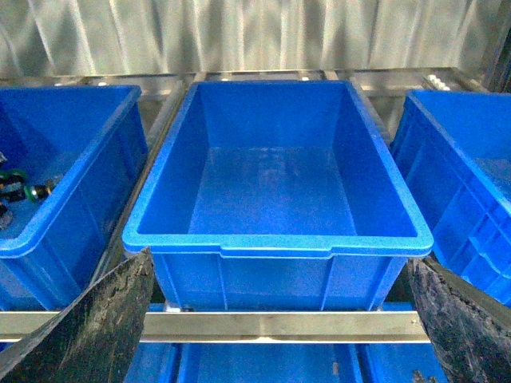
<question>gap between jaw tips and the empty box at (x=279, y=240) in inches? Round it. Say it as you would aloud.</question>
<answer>Ten inches.</answer>
